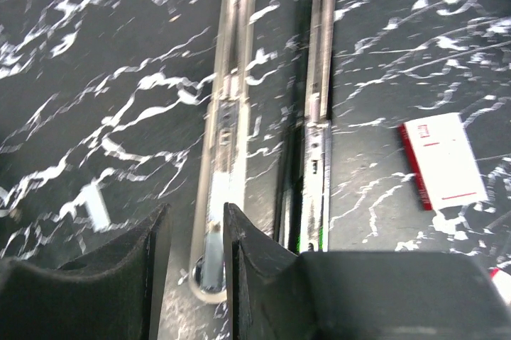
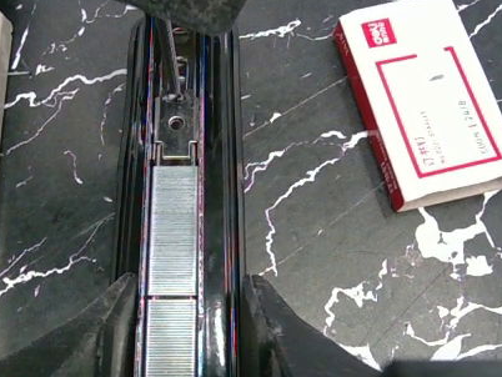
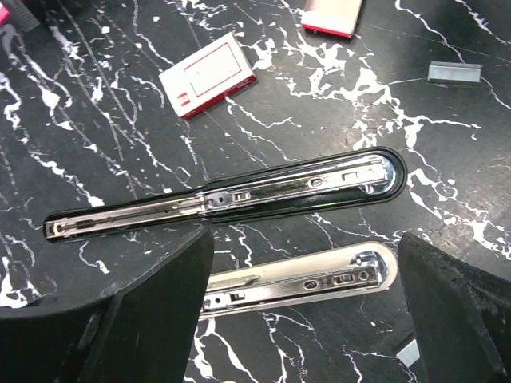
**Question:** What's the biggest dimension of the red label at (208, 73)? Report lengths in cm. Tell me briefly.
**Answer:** 7.0 cm.

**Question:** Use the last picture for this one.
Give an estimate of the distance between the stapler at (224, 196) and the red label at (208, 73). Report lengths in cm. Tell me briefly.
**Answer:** My estimate is 9.9 cm.

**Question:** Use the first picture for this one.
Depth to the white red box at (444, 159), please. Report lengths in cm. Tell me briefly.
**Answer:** 22.5 cm from the camera.

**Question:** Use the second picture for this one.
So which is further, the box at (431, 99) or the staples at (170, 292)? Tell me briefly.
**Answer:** The box is more distant.

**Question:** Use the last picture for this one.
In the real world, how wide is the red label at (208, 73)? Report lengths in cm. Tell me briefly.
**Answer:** Around 4.2 cm, I'd say.

